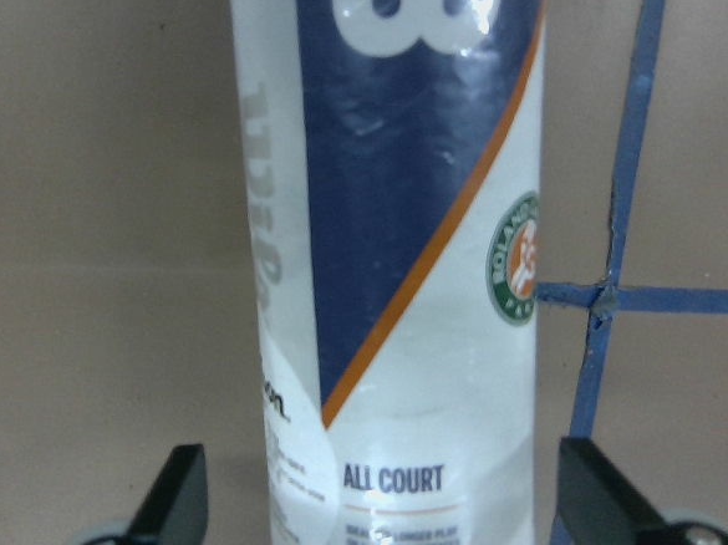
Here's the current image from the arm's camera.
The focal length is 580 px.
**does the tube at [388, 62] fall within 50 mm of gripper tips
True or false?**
false

